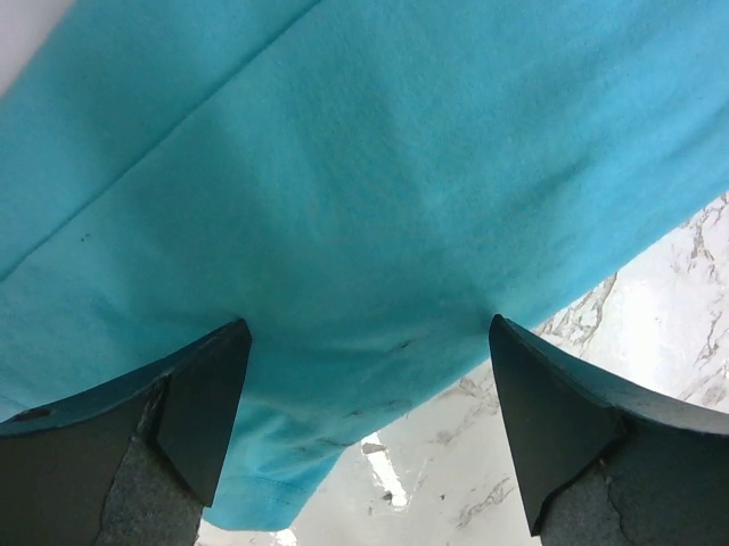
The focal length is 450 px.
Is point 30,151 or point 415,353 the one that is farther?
point 415,353

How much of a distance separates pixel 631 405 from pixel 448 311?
0.260 ft

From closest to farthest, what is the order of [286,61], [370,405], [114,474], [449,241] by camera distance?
[114,474] → [286,61] → [449,241] → [370,405]

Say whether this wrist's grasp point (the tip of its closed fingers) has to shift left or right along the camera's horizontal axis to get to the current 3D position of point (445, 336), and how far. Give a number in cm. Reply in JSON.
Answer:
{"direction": "right", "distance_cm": 2.8}

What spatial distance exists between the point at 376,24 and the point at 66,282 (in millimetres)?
117

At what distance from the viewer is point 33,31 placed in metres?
0.11

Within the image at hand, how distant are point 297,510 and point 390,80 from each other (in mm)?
167

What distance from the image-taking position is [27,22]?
0.11 m

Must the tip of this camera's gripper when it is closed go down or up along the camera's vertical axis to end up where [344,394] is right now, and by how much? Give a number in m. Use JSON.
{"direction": "down", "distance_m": 0.024}

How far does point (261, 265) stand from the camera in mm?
140

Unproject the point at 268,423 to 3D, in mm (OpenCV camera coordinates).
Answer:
(-37, 53, 159)

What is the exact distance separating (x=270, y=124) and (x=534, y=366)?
3.69 inches

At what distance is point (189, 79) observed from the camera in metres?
0.12

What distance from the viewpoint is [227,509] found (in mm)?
174

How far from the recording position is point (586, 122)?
0.13m

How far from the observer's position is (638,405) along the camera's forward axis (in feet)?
0.26

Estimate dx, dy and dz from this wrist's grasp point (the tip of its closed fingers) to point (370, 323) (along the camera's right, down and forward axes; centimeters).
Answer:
(0.2, -0.2, 0.0)

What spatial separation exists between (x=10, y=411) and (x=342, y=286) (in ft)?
0.40

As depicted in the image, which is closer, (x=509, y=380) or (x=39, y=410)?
(x=39, y=410)

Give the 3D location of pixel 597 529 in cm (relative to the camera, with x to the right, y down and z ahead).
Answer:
(4.1, 4.6, 8.0)

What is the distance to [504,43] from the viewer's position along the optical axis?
0.12 metres

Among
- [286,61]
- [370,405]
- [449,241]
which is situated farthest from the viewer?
[370,405]

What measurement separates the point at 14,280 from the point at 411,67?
13.2 cm

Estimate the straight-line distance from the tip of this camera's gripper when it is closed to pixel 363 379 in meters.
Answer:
0.02

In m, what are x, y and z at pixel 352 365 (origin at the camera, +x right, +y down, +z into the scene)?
(-0.006, 0.032, 0.156)

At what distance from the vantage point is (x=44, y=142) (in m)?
0.12
